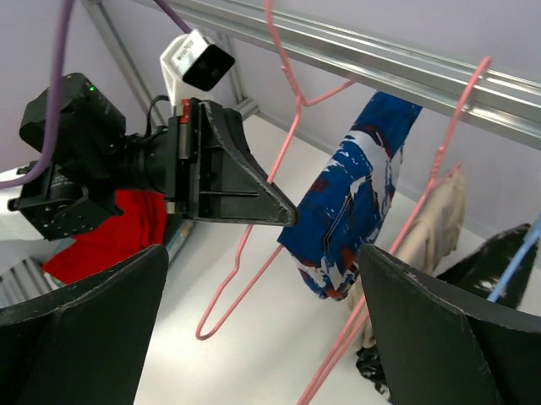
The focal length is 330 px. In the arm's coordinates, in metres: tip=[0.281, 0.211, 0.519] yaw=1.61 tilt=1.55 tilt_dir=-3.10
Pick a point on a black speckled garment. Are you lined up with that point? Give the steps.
Black speckled garment: at (499, 256)
Where the gripper would land if it went straight down: below the image
Offset right in the image ~ 0.237 m
Offset up in the image ~ 0.106 m
Image right, in the arm's axes = (cos(yaw), sin(yaw)) = (cos(1.61), sin(1.61)) = (-0.039, 0.999)
Image up, in the arm's axes = (-sin(yaw), cos(yaw)) = (-0.999, -0.039)
Move = offset right * image right + offset up * image up = 0.237 * (-0.039, 0.999) + 0.106 * (-0.999, -0.039) = (-0.115, 0.233) m
New position = tip + move = (0.281, 0.211) + (-0.115, 0.233) = (0.166, 0.444) m
Distance to move = sqrt((-0.115)**2 + 0.233**2) = 0.260 m
Lined up (within 0.02 m)? 0.260 >= 0.02, so no
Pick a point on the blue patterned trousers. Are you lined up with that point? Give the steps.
Blue patterned trousers: at (358, 198)
Where the gripper would land if it went straight down: below the image
Offset right in the image ~ 0.088 m
Offset up in the image ~ 0.173 m
Image right, in the arm's axes = (cos(yaw), sin(yaw)) = (cos(1.61), sin(1.61)) = (-0.039, 0.999)
Image up, in the arm's axes = (-sin(yaw), cos(yaw)) = (-0.999, -0.039)
Move = offset right * image right + offset up * image up = 0.088 * (-0.039, 0.999) + 0.173 * (-0.999, -0.039) = (-0.176, 0.081) m
New position = tip + move = (0.281, 0.211) + (-0.176, 0.081) = (0.105, 0.292) m
Distance to move = sqrt((-0.176)**2 + 0.081**2) = 0.194 m
Lined up (within 0.02 m)? 0.194 >= 0.02, so no
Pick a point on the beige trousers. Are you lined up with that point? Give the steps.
Beige trousers: at (433, 218)
Where the gripper would land if it went straight down: below the image
Offset right in the image ~ 0.179 m
Offset up in the image ~ 0.161 m
Image right, in the arm's axes = (cos(yaw), sin(yaw)) = (cos(1.61), sin(1.61)) = (-0.039, 0.999)
Image up, in the arm's axes = (-sin(yaw), cos(yaw)) = (-0.999, -0.039)
Move = offset right * image right + offset up * image up = 0.179 * (-0.039, 0.999) + 0.161 * (-0.999, -0.039) = (-0.168, 0.173) m
New position = tip + move = (0.281, 0.211) + (-0.168, 0.173) = (0.113, 0.384) m
Distance to move = sqrt((-0.168)**2 + 0.173**2) = 0.241 m
Lined up (within 0.02 m)? 0.241 >= 0.02, so no
